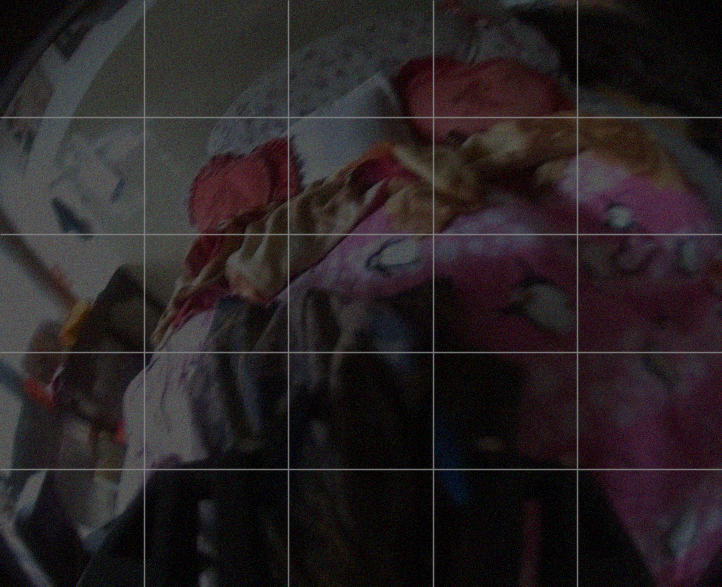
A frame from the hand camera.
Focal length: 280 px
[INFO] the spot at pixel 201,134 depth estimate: 80.6 cm.
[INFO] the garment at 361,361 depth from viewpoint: 12.2 cm.
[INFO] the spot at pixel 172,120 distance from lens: 72.1 cm.
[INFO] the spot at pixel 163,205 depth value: 102.8 cm.
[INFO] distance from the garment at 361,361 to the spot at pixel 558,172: 33.4 cm.
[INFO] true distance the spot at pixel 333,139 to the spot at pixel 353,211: 37.6 cm.
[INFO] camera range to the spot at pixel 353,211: 28.6 cm.
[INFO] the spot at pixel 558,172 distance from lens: 24.3 cm.
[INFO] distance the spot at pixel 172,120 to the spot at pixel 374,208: 115.7 cm.
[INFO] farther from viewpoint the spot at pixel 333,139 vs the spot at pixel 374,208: The spot at pixel 333,139.
